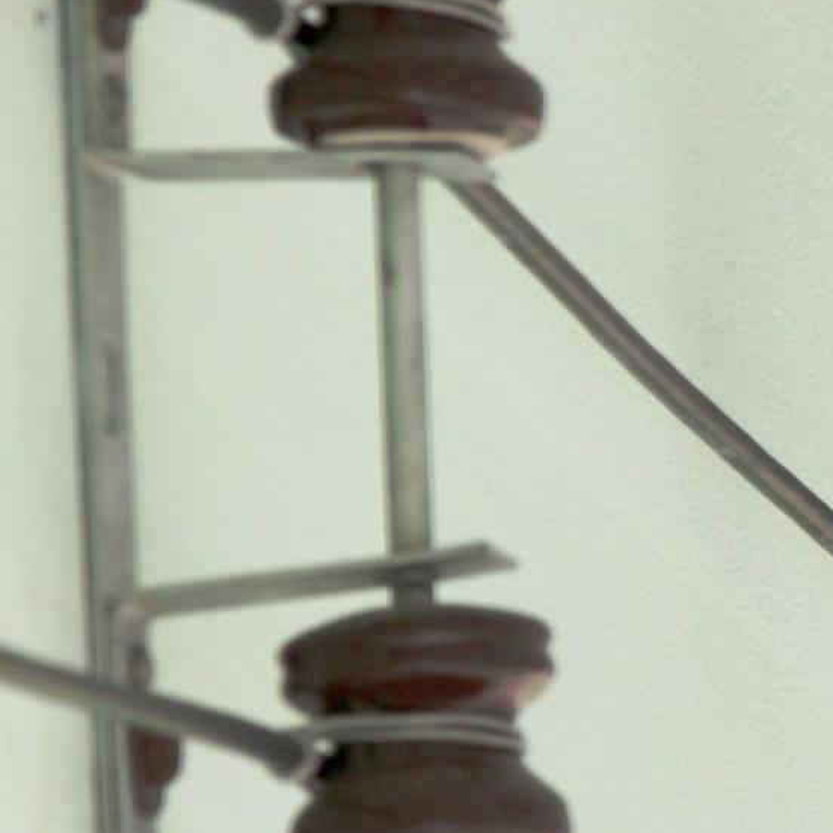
**Which is closer to the camera if you compare pixel column 513, row 521 and the brown insulator at column 424, row 774?**
The brown insulator at column 424, row 774.

**how far away is the metal bracket at column 284, row 163 from the camera in this shot
A rough figure will do.**
1.2 m.

**What's the distance from my viewpoint to pixel column 329, row 501? A rough figure will do.**
1.4 m.

**Measure pixel column 447, row 679 to pixel column 329, row 501, straight line. A rough figure will do.**
0.2 m.

**how far away is the metal pole at column 405, row 375 from the camera in this shot
A rough figure will do.**
1.2 m.

